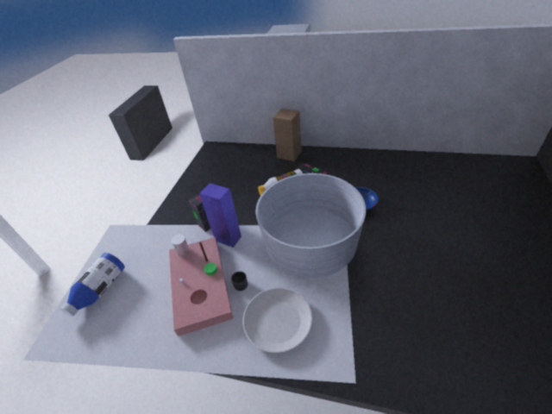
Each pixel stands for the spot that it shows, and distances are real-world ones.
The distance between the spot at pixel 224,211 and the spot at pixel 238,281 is 0.153 metres.
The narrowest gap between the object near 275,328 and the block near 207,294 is 0.023 metres.
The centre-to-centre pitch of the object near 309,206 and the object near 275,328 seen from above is 0.217 metres.
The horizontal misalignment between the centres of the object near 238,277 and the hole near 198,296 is 0.088 metres.
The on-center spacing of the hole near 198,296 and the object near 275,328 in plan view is 0.165 metres.
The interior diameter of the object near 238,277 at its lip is 0.030 metres.
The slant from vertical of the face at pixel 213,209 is 0°.
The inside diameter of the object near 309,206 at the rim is 0.225 metres.
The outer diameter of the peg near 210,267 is 0.026 metres.
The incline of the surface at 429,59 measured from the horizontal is 90°.
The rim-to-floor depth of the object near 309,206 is 0.106 metres.
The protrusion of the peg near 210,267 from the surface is 0.011 metres.
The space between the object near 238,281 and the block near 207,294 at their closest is 0.014 metres.
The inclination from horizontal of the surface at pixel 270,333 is 0°.
